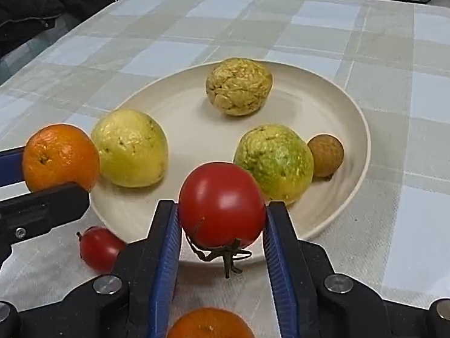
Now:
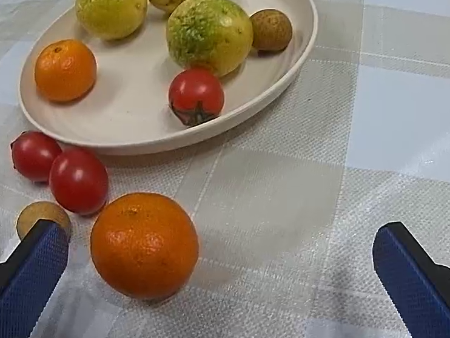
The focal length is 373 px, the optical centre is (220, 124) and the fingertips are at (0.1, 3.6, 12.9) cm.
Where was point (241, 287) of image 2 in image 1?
out of view
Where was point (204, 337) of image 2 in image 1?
out of view
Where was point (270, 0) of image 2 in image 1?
[325, 111]
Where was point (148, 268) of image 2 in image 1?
out of view
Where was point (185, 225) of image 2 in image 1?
out of view
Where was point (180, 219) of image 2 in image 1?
[245, 334]
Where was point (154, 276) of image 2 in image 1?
out of view
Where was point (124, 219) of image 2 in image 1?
[199, 334]
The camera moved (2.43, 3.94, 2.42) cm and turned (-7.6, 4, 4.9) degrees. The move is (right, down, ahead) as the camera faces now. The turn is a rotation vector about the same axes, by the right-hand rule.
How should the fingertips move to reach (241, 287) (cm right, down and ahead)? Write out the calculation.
Match in image 1: out of view, so can't triangulate
Depth by eye ≈ 14.9 cm
Right of the camera ≈ 0.9 cm
Down from the camera ≈ 7.0 cm
Offset = (right, down, depth) − fingertips = (0.9, 7.0, 14.9) − (0.1, 3.6, 12.9) = (0.8, 3.4, 2.0) cm
Between the fingers? no
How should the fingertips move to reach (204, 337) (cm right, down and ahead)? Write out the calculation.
Match in image 1: out of view, so can't triangulate
Depth by eye ≈ 13.6 cm
Right of the camera ≈ -0.7 cm
Down from the camera ≈ 8.8 cm
Offset = (right, down, depth) − fingertips = (-0.7, 8.8, 13.6) − (0.1, 3.6, 12.9) = (-0.8, 5.2, 0.7) cm
Between the fingers? no
